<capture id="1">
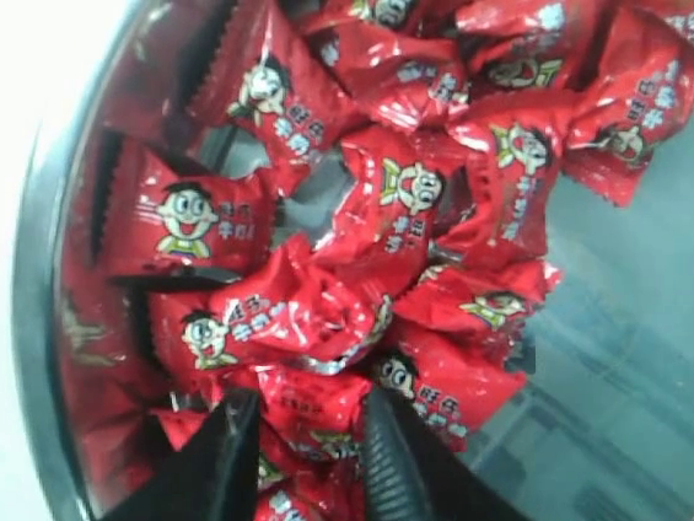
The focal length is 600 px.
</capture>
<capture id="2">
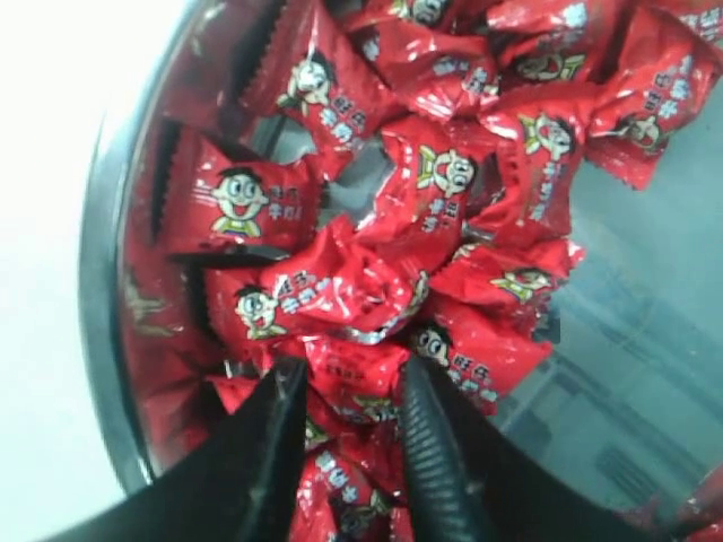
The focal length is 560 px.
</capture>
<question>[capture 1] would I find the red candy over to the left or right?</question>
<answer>Right.</answer>
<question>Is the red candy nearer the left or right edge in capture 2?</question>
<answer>Right.</answer>
